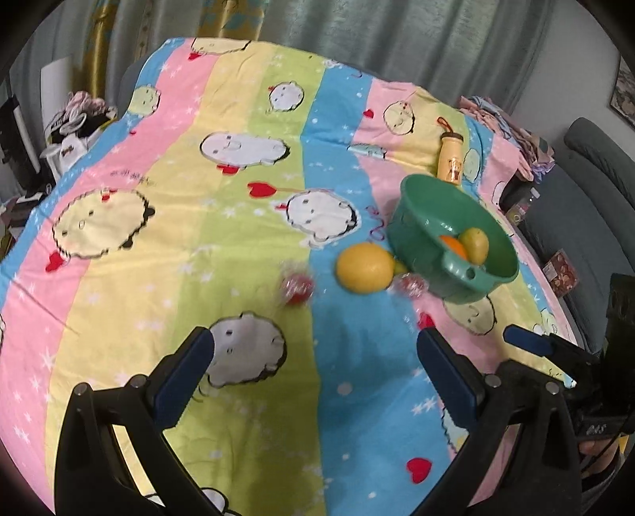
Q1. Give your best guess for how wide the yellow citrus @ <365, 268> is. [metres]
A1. 0.060 metres

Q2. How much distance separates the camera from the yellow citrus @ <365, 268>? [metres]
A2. 0.224 metres

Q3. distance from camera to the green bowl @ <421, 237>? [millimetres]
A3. 246 millimetres

